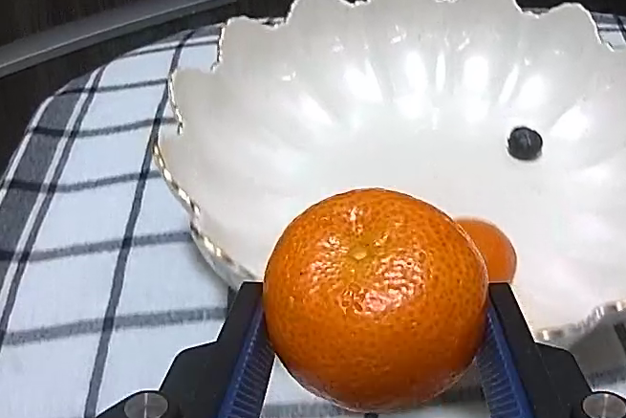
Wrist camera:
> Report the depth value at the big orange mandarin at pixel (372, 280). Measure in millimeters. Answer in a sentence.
Seen from the camera, the big orange mandarin at pixel (372, 280) lies at a depth of 99 mm.
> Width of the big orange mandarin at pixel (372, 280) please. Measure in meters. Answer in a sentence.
The true width of the big orange mandarin at pixel (372, 280) is 0.04 m.
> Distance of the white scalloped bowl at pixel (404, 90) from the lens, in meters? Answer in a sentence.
The white scalloped bowl at pixel (404, 90) is at a depth of 0.39 m.
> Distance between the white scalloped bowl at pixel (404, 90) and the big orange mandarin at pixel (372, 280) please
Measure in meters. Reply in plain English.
Straight-line distance, the white scalloped bowl at pixel (404, 90) to the big orange mandarin at pixel (372, 280): 0.30 m.
